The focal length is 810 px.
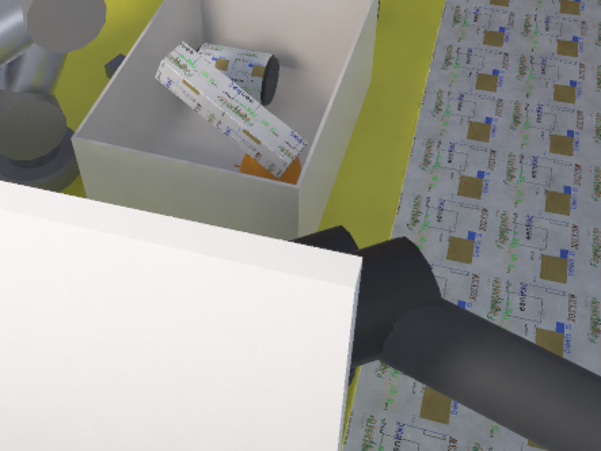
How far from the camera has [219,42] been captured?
120.0cm

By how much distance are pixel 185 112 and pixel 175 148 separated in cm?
7.4

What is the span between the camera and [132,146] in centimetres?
102.7

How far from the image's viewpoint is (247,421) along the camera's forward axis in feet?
1.831

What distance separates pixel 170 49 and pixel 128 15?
257 millimetres

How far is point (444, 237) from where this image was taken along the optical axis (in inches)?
78.85

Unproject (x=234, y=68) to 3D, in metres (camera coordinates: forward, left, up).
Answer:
(1.094, 0.091, 0.215)

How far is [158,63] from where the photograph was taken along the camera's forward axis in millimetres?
1048

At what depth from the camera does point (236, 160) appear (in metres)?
1.076

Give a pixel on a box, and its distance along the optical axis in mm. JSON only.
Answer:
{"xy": [229, 109], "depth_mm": 929}

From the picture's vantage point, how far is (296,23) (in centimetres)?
113.6

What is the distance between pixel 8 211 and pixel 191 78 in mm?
517

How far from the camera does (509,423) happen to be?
596mm

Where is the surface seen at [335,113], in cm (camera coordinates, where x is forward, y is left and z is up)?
(94.0, -4.0, 13.0)
